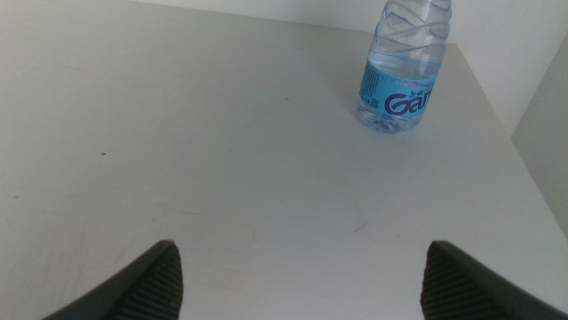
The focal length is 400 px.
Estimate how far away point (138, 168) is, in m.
0.325
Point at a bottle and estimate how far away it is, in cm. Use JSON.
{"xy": [406, 50], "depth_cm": 34.8}
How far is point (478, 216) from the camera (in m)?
0.325
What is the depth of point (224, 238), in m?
0.280
